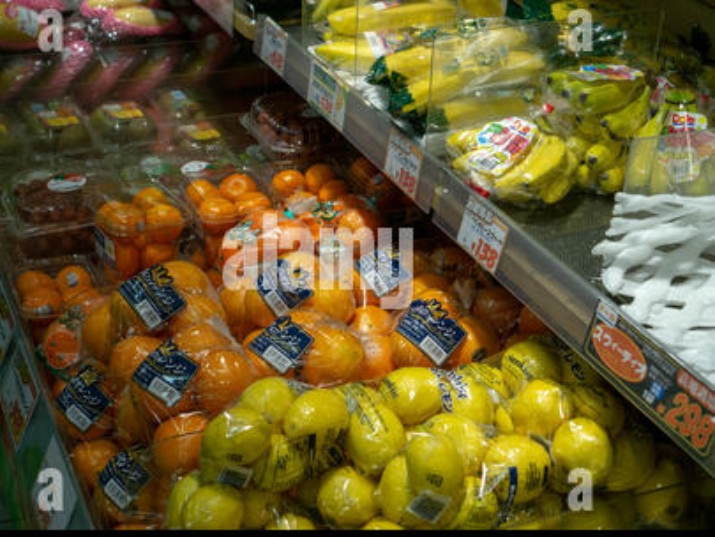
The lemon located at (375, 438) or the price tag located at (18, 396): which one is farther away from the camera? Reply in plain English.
My answer is the price tag.
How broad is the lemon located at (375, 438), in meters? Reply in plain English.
I'd estimate 0.05 m.
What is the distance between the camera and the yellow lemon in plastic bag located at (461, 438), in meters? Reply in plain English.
It's about 1.32 m away.
